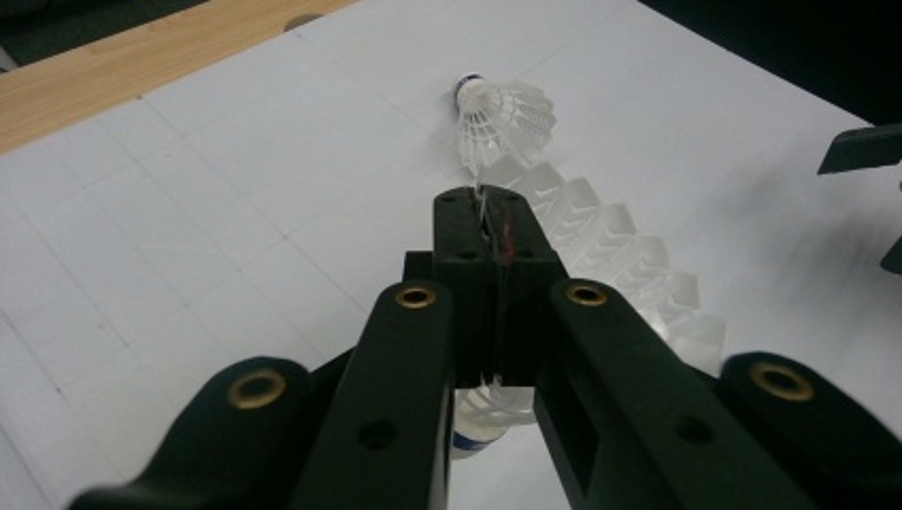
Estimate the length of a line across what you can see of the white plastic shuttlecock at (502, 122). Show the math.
Physical size ≈ 6.6 cm
Endpoints: (458, 126), (554, 118)
Apparent size = √((554 - 458)² + (126 - 118)²) = 96 px
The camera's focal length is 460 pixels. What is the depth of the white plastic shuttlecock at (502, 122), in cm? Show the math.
Distance from the camera = focal length × physical size / apparent size = 460 × 6.6 / 96 = 31.6 cm
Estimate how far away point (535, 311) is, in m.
0.087
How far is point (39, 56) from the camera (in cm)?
118.6
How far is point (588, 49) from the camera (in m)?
0.383
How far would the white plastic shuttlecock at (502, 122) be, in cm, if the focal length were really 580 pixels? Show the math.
Distance from the camera = focal length × physical size / apparent size = 580 × 6.6 / 96 = 39.9 cm
